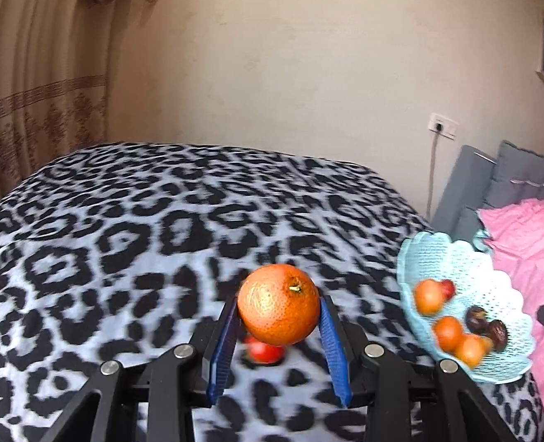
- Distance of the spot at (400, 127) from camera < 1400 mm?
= Yes.
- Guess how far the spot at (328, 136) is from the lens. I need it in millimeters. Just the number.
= 1010
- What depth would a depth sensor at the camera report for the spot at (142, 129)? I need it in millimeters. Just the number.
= 954
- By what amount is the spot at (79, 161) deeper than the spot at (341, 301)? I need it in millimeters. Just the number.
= 133
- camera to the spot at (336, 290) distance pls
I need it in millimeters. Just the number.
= 253
